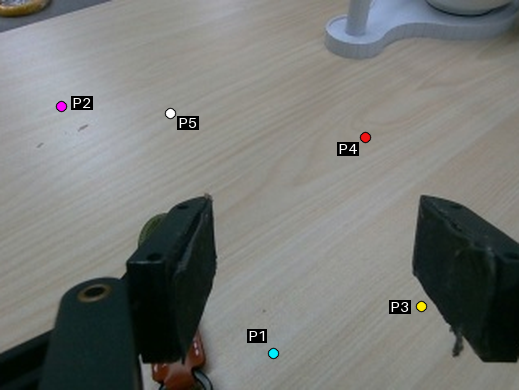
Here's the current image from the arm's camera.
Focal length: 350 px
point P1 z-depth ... 7.0 inches
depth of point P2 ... 12.2 inches
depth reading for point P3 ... 7.4 inches
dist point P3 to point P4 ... 5.3 inches
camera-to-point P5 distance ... 11.7 inches
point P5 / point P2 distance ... 3.8 inches
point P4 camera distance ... 10.6 inches
